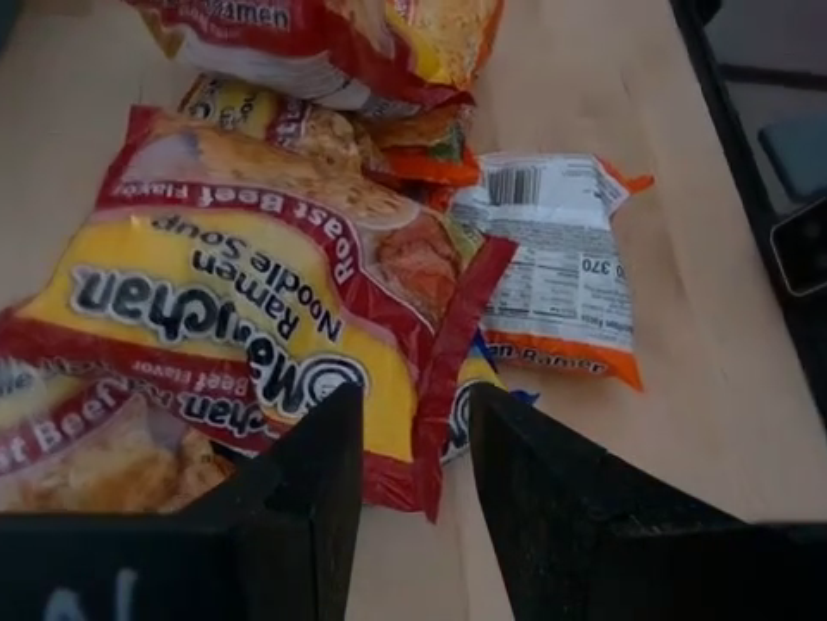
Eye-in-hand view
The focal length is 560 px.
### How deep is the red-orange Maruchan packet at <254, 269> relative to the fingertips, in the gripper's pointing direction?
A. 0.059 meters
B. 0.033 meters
A.

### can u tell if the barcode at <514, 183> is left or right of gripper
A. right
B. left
A.

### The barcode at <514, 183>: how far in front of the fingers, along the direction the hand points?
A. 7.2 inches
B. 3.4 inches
A.

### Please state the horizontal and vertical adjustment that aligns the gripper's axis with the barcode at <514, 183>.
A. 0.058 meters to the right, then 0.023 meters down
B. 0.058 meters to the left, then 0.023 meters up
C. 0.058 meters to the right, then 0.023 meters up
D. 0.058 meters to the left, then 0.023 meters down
C.

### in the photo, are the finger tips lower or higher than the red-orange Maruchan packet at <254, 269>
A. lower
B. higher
A.

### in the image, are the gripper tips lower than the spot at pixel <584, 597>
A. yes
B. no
B.

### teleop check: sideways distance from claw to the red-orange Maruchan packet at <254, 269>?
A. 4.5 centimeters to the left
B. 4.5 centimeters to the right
A.

